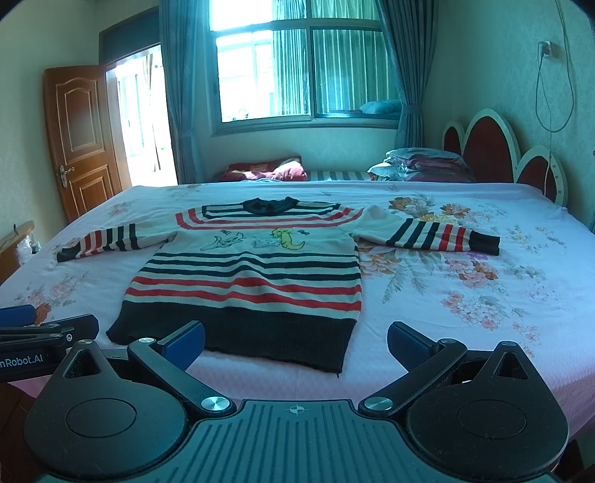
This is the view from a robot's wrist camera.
[request] What distance is the surface at (273, 254) from the camera at? No need to be exact.
[reply] Around 55 cm.
[request] Work out how far the headboard is from the camera's viewpoint. No need to be exact.
[reply] Around 134 cm.
[request] How far into the scene is the surface at (160, 153), counting from the camera? No need to be exact.
[reply] Around 354 cm.
